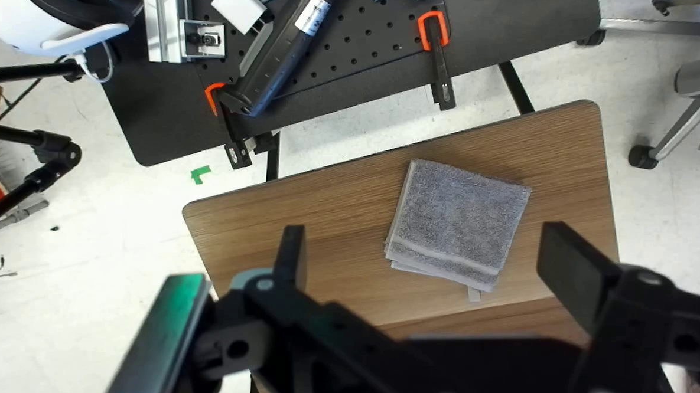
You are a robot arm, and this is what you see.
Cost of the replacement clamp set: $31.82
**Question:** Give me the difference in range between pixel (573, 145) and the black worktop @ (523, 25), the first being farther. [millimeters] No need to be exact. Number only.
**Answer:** 99

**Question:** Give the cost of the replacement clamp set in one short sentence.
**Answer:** The replacement clamp set costs $31.82.

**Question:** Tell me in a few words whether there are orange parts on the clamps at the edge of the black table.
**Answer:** Yes, there are.

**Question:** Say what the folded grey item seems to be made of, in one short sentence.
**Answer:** It seems to be made of terry cloth.

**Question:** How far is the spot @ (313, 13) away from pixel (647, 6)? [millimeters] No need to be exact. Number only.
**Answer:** 1041

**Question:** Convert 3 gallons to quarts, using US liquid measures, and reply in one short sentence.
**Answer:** 3 US gallons is 12 quarts.

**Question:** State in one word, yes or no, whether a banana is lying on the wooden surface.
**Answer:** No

